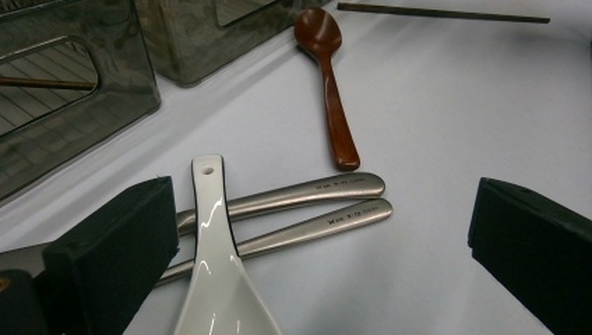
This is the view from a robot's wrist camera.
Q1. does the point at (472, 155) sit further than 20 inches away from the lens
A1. no

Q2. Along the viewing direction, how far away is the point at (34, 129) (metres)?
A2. ~0.143 metres

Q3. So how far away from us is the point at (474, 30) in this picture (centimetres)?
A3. ~32.9 centimetres

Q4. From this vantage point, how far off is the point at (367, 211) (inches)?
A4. ~6.3 inches

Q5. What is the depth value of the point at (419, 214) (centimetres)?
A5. ~16.8 centimetres

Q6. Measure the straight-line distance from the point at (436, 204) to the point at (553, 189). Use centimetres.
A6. ~8.4 centimetres

